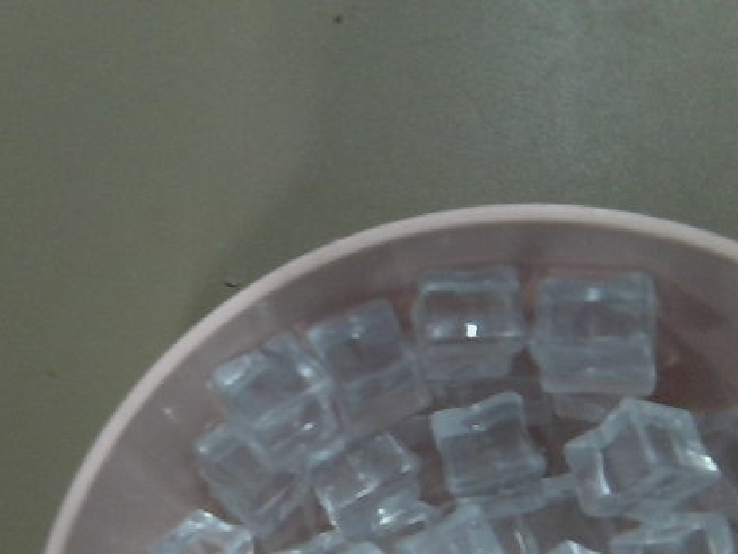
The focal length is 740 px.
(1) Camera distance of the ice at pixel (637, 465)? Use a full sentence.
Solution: Seen from the camera, the ice at pixel (637, 465) lies at a depth of 6.7 in.
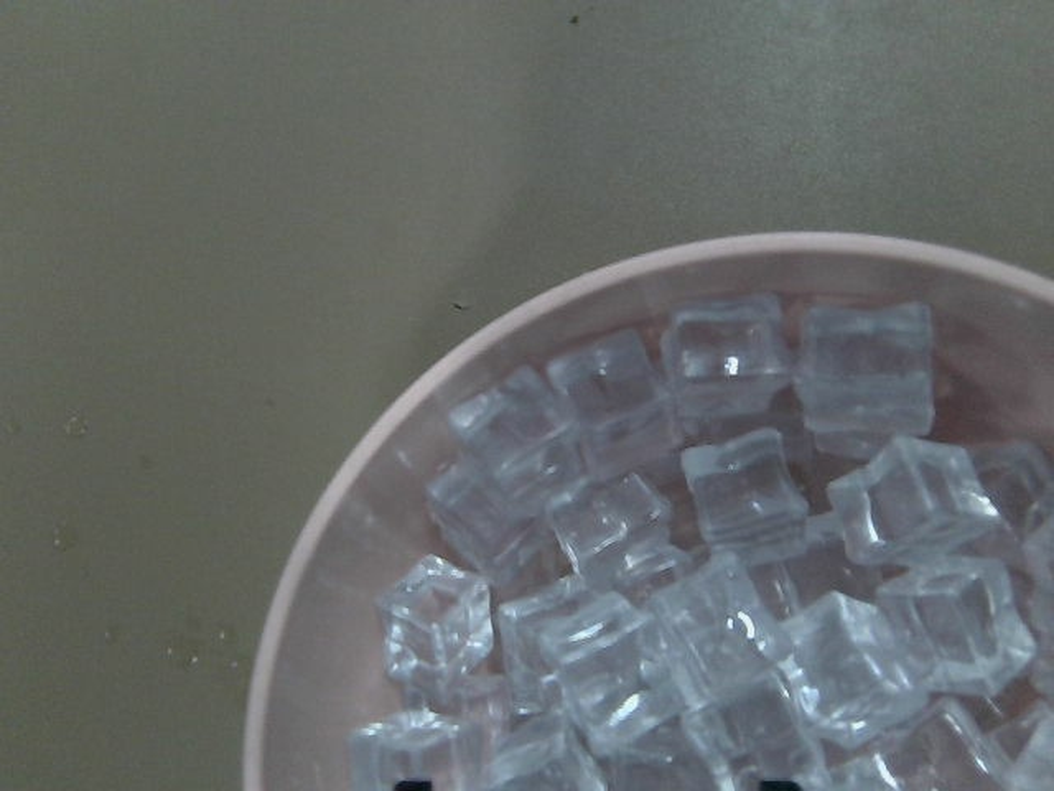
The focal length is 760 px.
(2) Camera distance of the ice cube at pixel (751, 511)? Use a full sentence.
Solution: Seen from the camera, the ice cube at pixel (751, 511) lies at a depth of 6.7 in.
